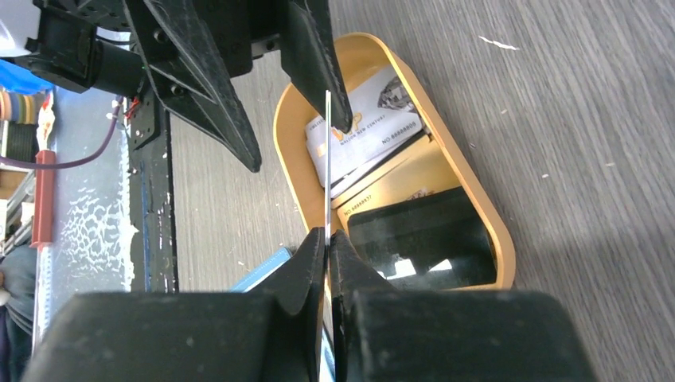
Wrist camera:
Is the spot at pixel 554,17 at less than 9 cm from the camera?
no
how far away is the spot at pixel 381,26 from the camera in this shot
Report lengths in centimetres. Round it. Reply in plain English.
In this image, the depth of the spot at pixel 381,26 is roughly 25 cm.
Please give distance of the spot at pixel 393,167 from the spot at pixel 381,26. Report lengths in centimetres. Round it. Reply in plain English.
The real-world distance between the spot at pixel 393,167 and the spot at pixel 381,26 is approximately 11 cm.
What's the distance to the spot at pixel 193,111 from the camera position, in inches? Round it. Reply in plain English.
From the lens, the spot at pixel 193,111 is about 7 in away.
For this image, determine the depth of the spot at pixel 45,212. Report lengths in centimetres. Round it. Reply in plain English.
The spot at pixel 45,212 sits 70 cm from the camera.
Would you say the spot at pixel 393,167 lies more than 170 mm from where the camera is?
yes
